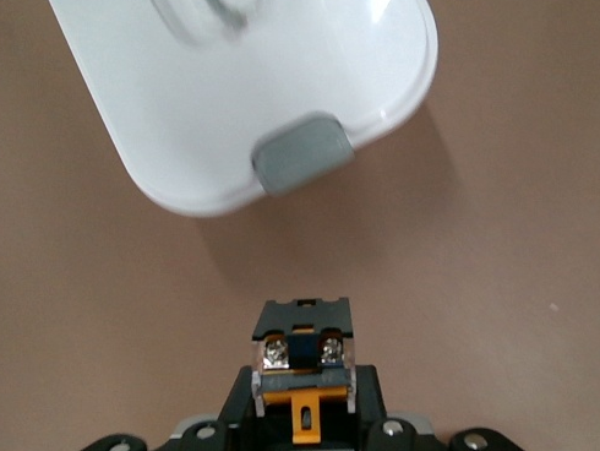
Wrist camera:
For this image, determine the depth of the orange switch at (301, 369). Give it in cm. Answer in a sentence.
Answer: The orange switch at (301, 369) lies at roughly 12.6 centimetres from the camera.
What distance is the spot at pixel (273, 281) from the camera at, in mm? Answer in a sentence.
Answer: The depth of the spot at pixel (273, 281) is 481 millimetres.
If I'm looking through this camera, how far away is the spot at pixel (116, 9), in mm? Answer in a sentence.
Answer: The spot at pixel (116, 9) has a depth from the camera of 345 millimetres.
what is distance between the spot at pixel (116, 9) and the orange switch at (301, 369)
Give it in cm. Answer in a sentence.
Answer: A straight line from the spot at pixel (116, 9) to the orange switch at (301, 369) would be 32.0 centimetres long.
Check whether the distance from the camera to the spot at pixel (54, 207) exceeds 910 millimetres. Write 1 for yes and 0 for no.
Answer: 0
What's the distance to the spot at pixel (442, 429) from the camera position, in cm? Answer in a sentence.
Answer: Looking through the camera, the spot at pixel (442, 429) is about 44.8 centimetres away.
